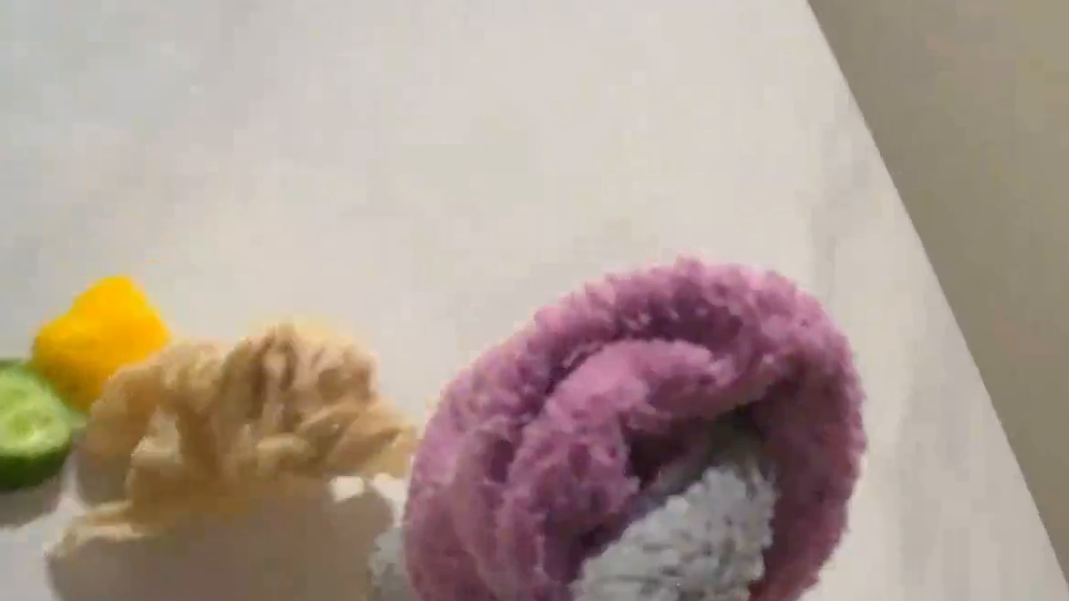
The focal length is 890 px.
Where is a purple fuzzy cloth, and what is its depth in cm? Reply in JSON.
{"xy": [555, 440], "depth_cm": 9.6}
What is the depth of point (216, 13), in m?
0.248
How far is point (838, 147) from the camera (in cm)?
67.8
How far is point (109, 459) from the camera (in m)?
0.175
